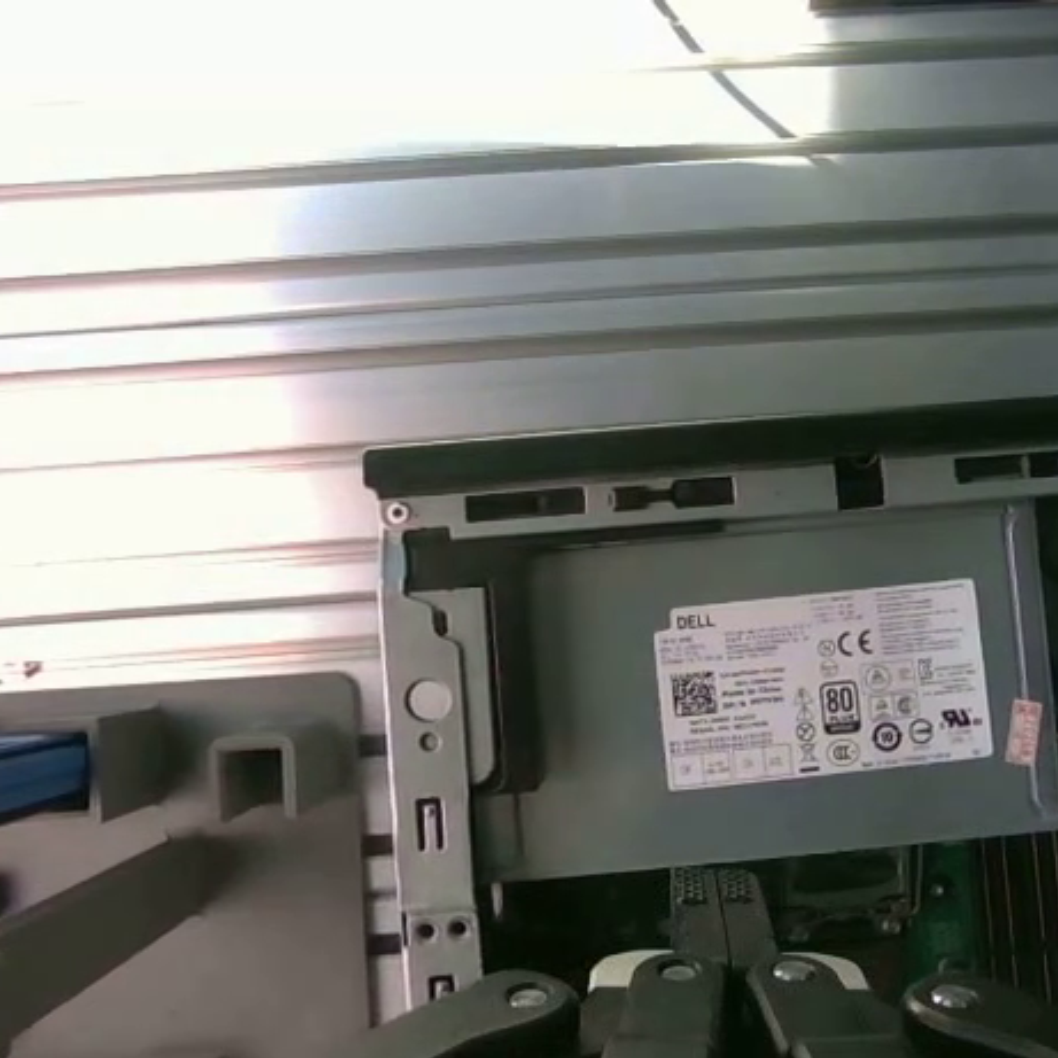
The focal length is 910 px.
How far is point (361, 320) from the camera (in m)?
0.38
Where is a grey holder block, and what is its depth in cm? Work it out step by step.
Location: (290, 767)
Endpoints: (212, 778), (343, 768)
Apparent size = sqrt((343 - 212)**2 + (778 - 768)**2) = 131 px
Physical size ~ 4.9 cm
Depth = focal length * physical size / apparent size = 910 * 4.9 / 131 = 34.0 cm
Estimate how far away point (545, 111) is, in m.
0.39
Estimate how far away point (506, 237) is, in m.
0.38
